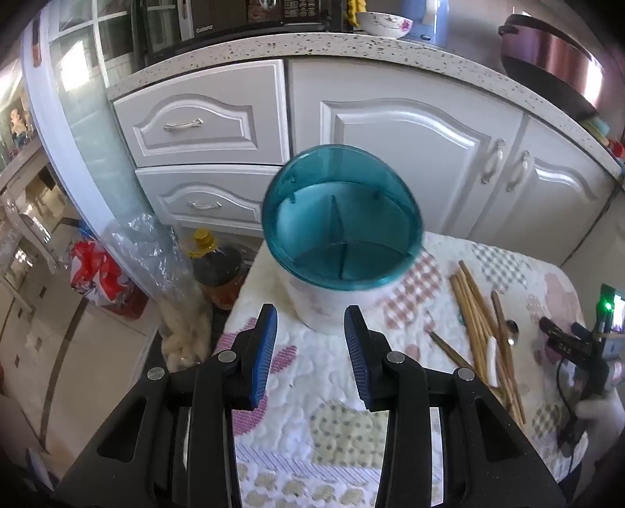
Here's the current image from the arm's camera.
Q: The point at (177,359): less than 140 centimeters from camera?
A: Yes.
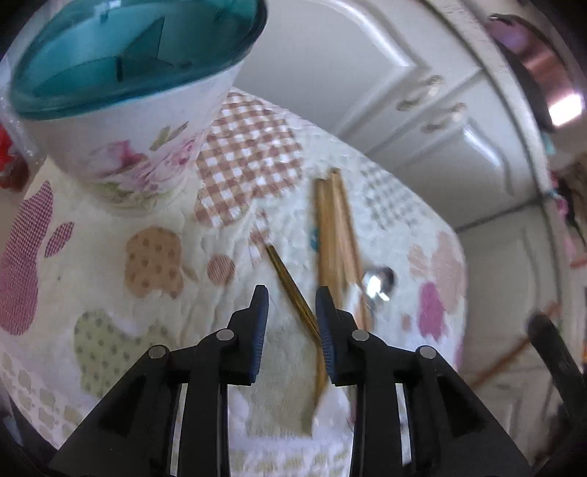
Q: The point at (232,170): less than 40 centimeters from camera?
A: Yes.
